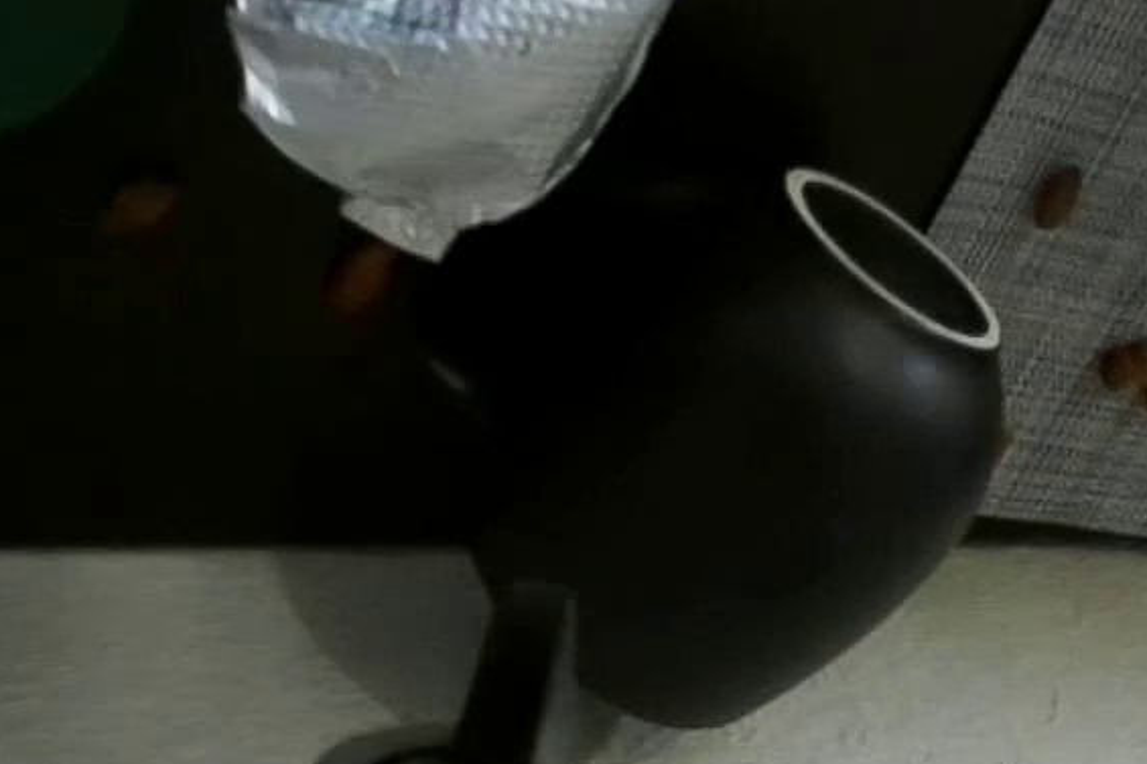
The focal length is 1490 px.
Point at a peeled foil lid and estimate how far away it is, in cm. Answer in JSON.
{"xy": [437, 80], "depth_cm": 23.3}
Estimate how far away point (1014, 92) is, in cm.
35.9
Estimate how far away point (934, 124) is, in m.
0.36
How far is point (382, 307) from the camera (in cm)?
34.5
